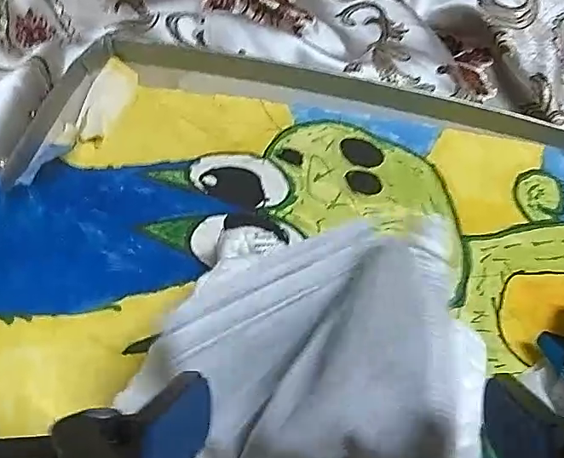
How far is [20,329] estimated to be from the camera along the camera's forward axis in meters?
0.223

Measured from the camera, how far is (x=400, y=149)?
0.365m

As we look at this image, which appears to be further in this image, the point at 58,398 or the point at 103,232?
the point at 103,232

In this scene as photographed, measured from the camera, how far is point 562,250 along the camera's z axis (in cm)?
33.5

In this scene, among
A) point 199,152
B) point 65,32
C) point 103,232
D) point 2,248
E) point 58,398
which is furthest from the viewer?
point 65,32

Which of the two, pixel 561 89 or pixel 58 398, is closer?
pixel 58 398

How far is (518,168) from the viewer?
36.9 cm

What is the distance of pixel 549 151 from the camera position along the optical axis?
0.377 metres

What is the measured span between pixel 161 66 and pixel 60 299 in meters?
0.171

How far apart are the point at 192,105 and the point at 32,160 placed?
0.112m

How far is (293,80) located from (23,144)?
0.162 metres

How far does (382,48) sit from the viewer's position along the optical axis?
453 millimetres

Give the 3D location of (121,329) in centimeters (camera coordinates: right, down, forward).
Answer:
(-6.4, 4.0, 24.7)

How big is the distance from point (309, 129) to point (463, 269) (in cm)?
12.0

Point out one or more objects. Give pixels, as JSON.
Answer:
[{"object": "grey ribbed cloth", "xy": [330, 327]}]

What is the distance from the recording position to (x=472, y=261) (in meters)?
0.318

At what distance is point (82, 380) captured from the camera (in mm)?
220

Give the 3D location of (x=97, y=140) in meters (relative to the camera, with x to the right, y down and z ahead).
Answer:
(-0.097, -0.046, 0.324)
